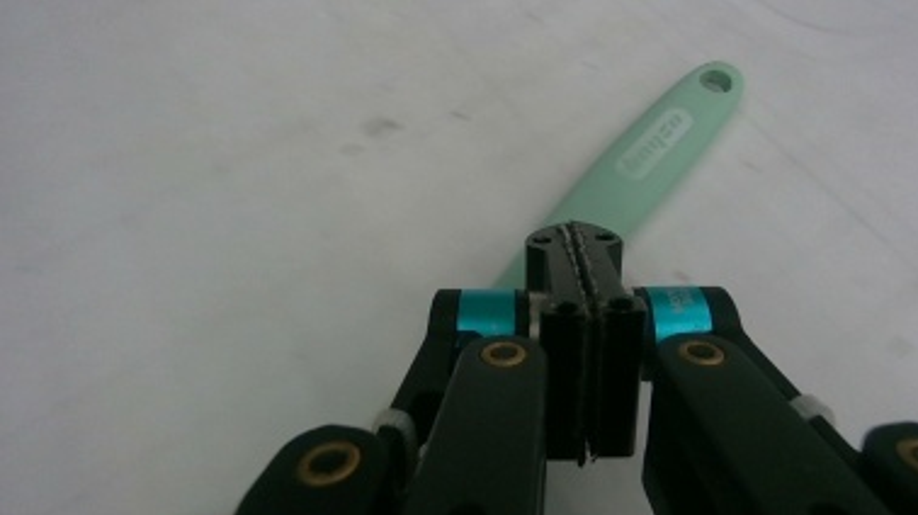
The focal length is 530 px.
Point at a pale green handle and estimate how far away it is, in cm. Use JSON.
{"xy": [630, 178], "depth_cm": 12.2}
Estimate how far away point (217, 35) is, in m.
0.154
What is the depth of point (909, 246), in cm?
11.4
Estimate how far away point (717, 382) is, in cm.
6.4
